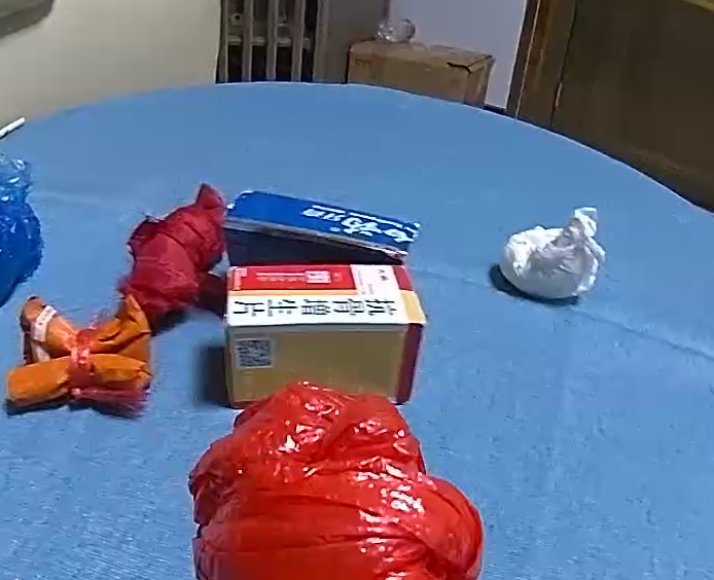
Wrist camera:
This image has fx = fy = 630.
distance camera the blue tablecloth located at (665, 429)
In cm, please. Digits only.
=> 28.6
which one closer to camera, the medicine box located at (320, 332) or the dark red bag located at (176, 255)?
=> medicine box
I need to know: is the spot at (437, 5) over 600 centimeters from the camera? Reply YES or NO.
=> NO
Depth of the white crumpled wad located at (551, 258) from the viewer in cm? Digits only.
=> 35.2
